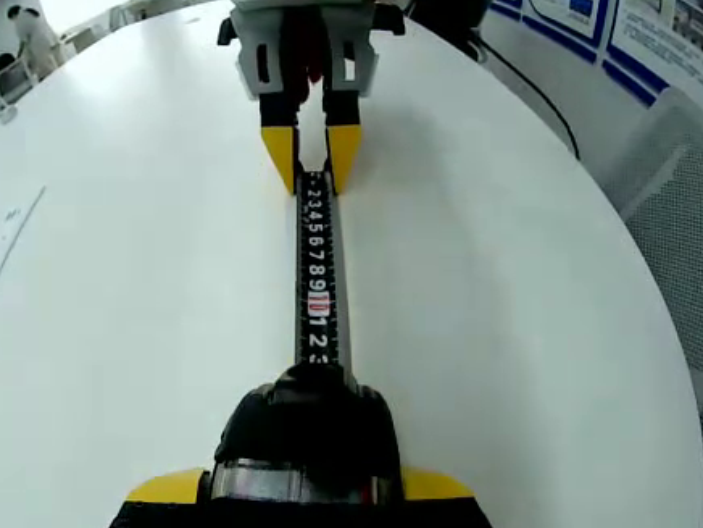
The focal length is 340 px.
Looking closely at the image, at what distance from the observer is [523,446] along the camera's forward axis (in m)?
0.134

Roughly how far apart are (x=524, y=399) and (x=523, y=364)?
0.020 meters

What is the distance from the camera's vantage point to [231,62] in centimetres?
43.1

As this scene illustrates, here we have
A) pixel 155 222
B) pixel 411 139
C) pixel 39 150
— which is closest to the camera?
pixel 155 222

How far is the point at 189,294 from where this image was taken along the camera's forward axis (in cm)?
17.7

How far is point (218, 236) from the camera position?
20.4cm

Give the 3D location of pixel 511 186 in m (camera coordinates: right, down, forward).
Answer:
(0.131, -0.065, 0.254)

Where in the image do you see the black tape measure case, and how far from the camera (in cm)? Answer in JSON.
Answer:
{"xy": [303, 493], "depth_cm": 6.4}

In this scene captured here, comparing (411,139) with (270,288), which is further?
(411,139)

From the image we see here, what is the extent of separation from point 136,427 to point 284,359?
0.084 m

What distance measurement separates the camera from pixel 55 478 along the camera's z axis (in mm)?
101

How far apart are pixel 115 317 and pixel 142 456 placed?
0.086 metres

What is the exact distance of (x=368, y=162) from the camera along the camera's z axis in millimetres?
256

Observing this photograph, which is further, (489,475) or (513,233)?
(513,233)

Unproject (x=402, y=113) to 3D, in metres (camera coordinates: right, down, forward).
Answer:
(0.052, -0.149, 0.314)

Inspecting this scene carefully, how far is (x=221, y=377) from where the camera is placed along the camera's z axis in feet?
0.489

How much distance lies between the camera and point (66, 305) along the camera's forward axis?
0.546ft

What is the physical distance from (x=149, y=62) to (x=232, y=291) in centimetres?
61.1
